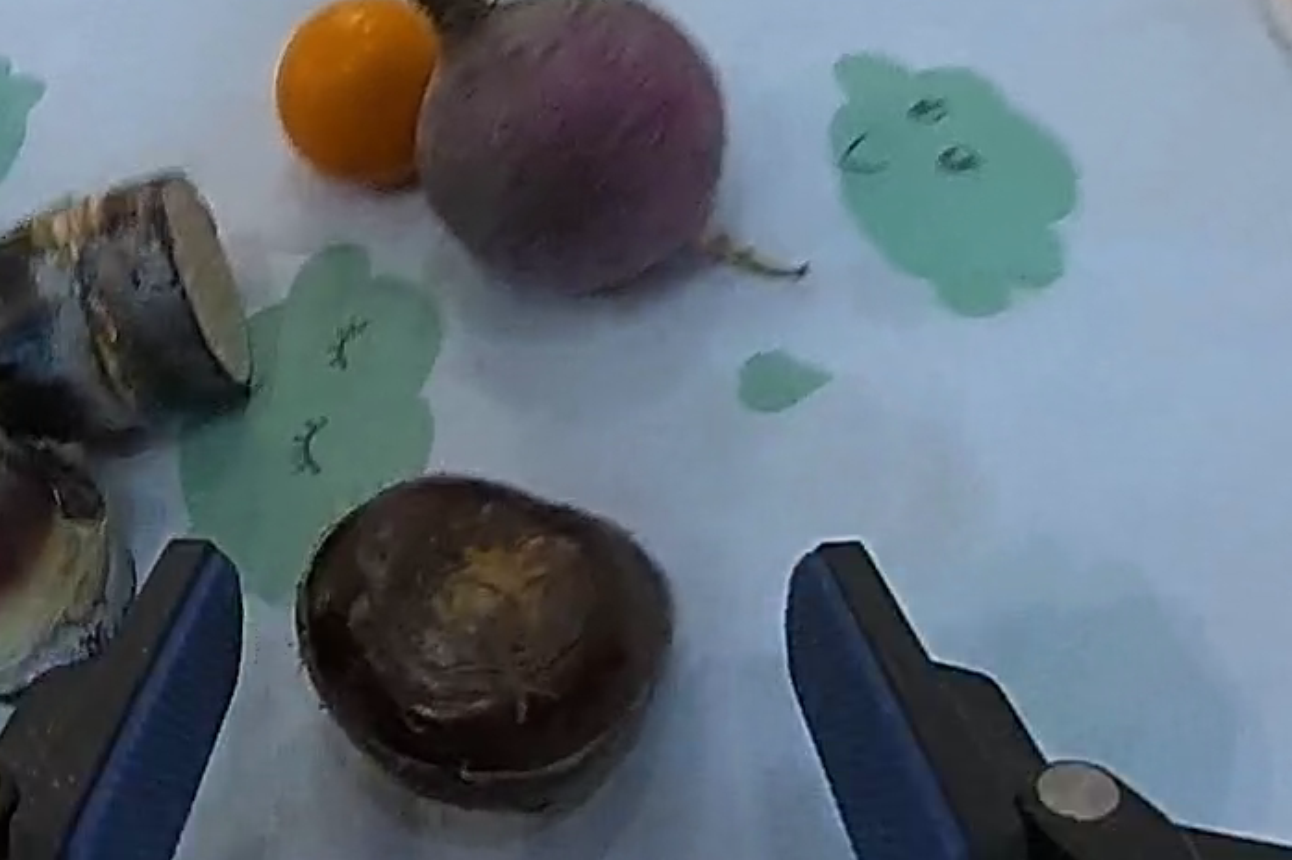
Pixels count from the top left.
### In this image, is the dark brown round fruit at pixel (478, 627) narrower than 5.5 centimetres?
yes

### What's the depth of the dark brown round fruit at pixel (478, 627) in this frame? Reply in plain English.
The distance between the lens and the dark brown round fruit at pixel (478, 627) is 12.1 centimetres.

